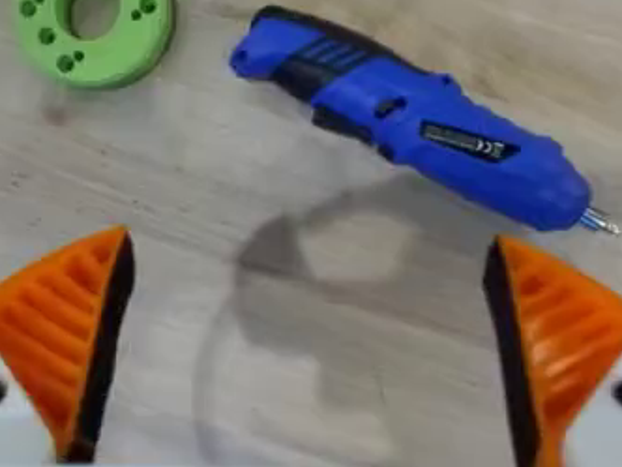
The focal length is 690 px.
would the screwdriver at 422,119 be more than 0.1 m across no
